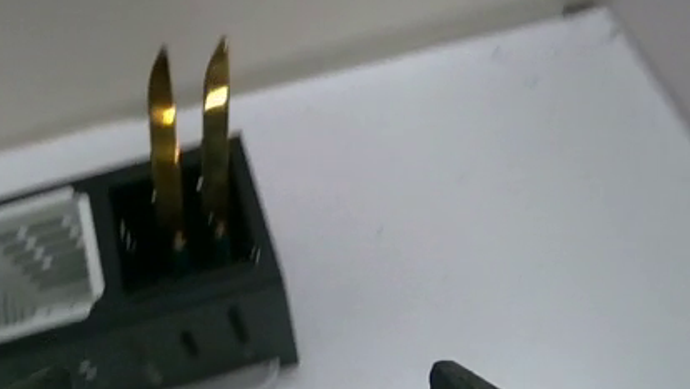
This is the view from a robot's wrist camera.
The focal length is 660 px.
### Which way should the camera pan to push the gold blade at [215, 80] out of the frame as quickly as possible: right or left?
Right.

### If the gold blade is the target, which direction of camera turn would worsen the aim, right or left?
Right.

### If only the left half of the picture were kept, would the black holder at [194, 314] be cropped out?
No.

